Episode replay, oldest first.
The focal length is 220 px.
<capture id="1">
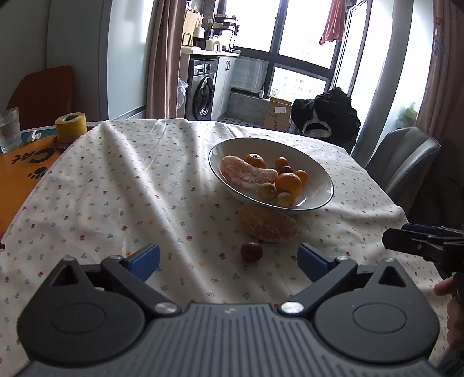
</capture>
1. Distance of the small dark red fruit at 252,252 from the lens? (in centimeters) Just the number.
22.9
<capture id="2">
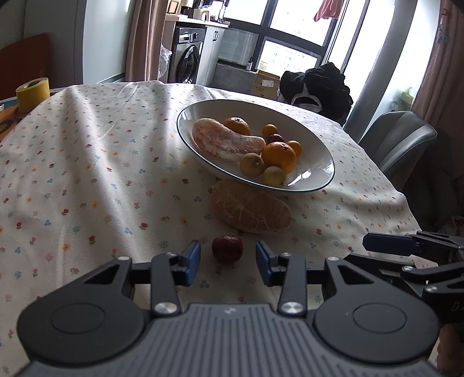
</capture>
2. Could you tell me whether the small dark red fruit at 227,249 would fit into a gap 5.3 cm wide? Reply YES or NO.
YES
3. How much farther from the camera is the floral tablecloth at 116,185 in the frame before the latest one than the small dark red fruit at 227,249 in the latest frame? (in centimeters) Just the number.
13.5
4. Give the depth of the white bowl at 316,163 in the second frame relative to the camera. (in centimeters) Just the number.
27.8
